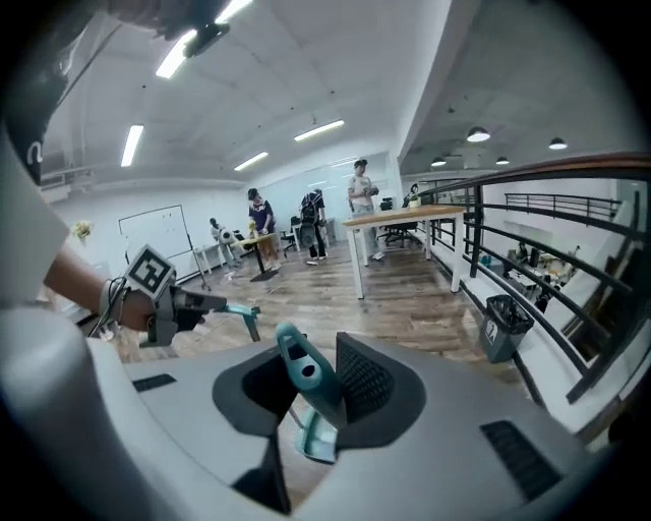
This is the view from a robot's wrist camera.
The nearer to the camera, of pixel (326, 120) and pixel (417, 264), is pixel (417, 264).
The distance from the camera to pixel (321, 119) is 3.50 meters.
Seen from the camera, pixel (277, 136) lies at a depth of 3.93 meters.
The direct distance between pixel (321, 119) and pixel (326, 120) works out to 0.12 meters.
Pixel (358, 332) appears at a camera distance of 1.05 meters.
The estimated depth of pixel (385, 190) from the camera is 4.04 meters.
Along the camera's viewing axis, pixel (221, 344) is 1.13 meters out.
